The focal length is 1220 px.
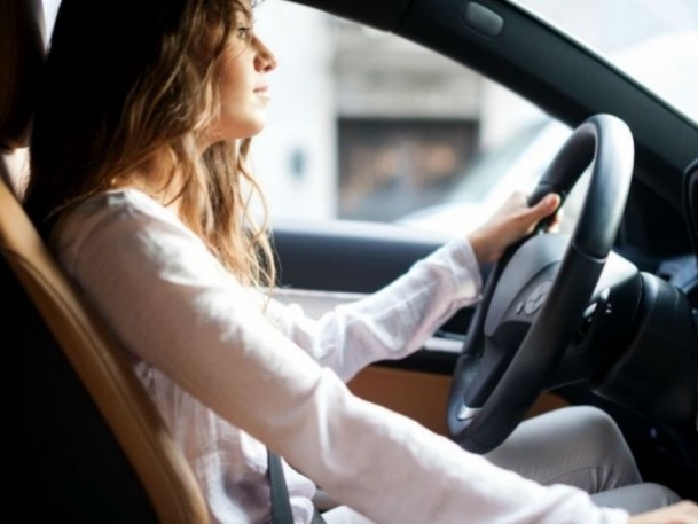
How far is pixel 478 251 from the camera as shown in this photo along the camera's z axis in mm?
1590

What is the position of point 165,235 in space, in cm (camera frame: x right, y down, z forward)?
(-17, -2, 111)

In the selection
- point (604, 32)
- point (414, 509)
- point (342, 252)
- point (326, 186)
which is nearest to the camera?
point (414, 509)

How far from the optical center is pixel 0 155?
1.18 metres

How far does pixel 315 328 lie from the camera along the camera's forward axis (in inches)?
61.9

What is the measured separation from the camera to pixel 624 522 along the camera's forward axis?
100 centimetres

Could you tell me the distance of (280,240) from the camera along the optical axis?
208 centimetres

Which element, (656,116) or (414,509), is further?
(656,116)

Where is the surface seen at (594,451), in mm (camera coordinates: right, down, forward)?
(293, 226, 1449)

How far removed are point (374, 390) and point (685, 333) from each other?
629mm

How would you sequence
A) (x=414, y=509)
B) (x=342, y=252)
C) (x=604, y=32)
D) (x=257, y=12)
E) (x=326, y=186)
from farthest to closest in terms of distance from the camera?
1. (x=326, y=186)
2. (x=604, y=32)
3. (x=342, y=252)
4. (x=257, y=12)
5. (x=414, y=509)

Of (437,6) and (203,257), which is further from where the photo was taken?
(437,6)

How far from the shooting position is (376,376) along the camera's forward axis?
1877 mm

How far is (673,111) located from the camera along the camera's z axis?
62.2 inches

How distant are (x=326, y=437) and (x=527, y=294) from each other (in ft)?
1.45

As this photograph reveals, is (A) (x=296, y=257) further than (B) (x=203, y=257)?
Yes

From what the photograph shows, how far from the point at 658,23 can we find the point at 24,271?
2.01m

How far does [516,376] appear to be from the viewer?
1284mm

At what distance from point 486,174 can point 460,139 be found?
6.80 metres

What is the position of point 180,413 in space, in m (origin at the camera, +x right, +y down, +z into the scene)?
(-0.16, 0.15, 1.17)

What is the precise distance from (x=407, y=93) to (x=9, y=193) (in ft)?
32.7

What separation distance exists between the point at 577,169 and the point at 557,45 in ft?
0.61

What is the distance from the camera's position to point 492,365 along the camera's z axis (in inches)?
57.1
